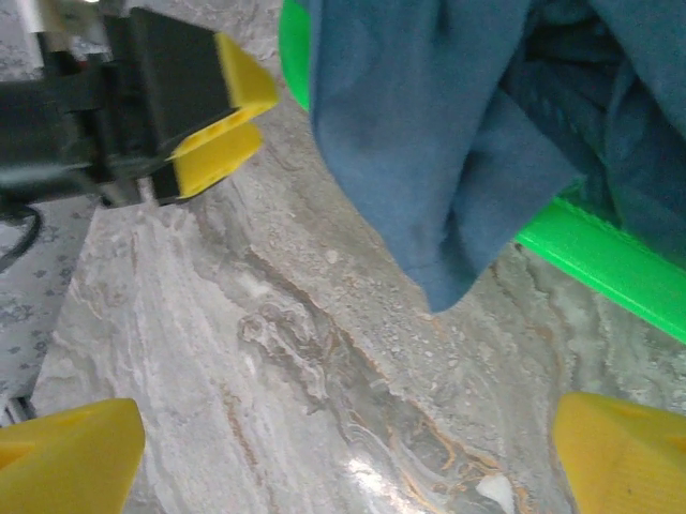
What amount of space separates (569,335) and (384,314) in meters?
0.111

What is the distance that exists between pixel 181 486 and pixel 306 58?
0.365 metres

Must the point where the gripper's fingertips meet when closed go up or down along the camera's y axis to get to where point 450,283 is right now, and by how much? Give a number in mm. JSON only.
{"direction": "up", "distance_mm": 25}

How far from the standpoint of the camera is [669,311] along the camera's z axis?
0.433ft

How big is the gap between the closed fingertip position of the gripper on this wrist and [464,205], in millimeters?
90

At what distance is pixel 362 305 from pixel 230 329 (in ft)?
0.434

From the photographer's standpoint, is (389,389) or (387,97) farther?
(389,389)

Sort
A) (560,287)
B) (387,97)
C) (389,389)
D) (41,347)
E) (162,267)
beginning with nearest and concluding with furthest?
(387,97), (560,287), (389,389), (162,267), (41,347)

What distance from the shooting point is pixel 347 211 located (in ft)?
1.005

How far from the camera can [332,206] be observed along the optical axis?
1.031ft

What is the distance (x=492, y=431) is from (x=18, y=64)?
1.903 feet

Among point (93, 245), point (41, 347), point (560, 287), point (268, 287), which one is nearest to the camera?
point (560, 287)

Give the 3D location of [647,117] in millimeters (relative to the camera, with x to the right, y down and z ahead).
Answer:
(128, -59, 174)

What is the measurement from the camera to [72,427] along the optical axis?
0.250 ft

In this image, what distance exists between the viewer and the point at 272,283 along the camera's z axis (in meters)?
0.338

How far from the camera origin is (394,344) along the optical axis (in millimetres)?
273

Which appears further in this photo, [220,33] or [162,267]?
[162,267]

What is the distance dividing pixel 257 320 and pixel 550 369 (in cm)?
21.7

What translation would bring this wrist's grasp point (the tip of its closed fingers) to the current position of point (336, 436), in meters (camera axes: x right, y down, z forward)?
(-0.007, 0.088, 0.195)

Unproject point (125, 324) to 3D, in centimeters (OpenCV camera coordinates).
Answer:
(-23.5, 7.3, 44.8)

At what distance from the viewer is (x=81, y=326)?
0.499 m

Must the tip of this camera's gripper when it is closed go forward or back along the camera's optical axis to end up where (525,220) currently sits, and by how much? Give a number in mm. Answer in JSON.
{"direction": "forward", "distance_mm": 47}

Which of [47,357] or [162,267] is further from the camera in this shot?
[47,357]

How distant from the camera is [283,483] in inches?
12.13

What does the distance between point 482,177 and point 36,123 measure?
187mm

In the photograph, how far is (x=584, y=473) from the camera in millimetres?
84

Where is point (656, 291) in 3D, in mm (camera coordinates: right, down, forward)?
(101, 11, 134)
